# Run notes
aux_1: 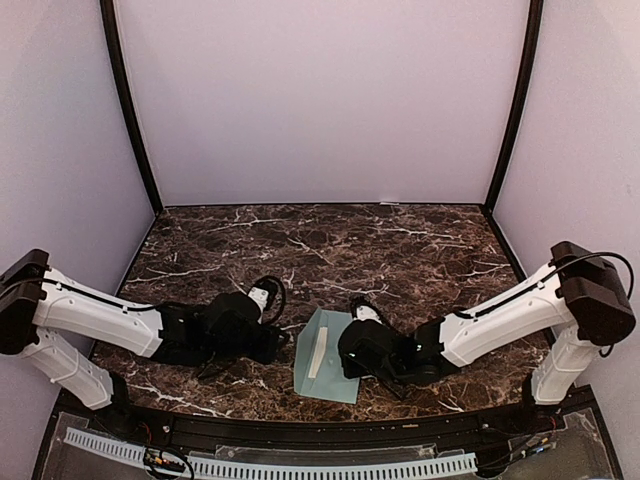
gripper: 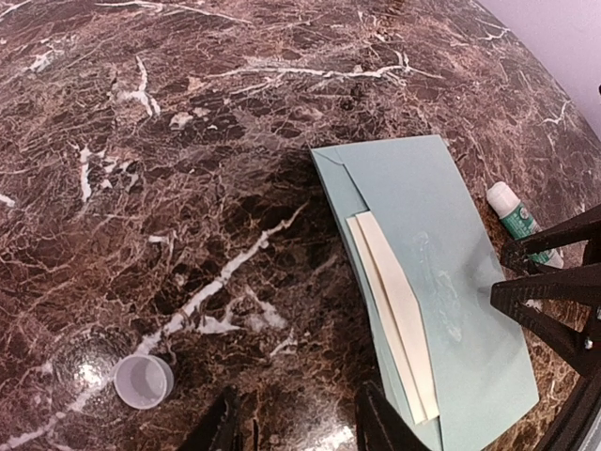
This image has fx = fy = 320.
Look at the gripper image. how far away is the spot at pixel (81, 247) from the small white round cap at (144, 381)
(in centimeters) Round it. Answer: 8
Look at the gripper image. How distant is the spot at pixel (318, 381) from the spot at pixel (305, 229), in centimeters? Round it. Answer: 8
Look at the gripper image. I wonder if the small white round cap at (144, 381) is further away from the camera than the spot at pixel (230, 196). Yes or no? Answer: No
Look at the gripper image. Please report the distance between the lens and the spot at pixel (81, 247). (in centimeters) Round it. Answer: 15
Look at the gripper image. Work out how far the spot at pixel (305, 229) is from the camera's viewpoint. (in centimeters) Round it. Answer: 18
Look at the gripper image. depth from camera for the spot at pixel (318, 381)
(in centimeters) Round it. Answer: 15
